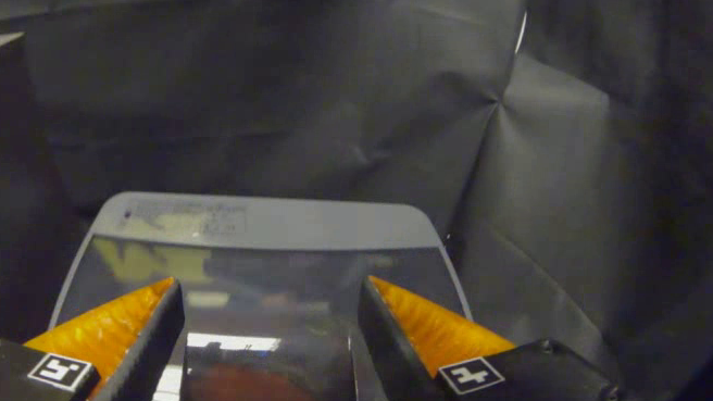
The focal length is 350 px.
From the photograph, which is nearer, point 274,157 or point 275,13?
point 275,13

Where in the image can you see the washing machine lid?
(249, 287)

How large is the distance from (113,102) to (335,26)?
307 millimetres

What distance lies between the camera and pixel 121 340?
8.5 cm

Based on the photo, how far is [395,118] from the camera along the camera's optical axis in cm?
47.2

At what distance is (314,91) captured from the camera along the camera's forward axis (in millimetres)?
424

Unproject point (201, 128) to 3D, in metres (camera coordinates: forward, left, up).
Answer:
(0.416, 0.201, 0.105)

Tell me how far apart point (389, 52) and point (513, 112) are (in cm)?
21.5

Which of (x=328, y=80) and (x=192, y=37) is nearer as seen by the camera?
(x=192, y=37)

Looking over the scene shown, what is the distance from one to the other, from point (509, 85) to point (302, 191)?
0.36 m

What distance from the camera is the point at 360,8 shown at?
35.8cm

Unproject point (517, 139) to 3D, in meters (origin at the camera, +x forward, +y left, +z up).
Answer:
(0.496, -0.256, 0.095)

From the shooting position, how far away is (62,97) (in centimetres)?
31.9

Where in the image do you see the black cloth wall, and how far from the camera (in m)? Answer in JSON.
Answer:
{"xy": [249, 80], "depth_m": 0.390}

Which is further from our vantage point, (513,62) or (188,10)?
(513,62)

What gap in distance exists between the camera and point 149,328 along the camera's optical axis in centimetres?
9.8

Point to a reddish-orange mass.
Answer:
(249, 390)

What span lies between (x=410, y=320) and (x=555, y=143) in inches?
19.54

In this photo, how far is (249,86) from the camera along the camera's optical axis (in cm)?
39.5

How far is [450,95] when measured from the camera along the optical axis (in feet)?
1.49
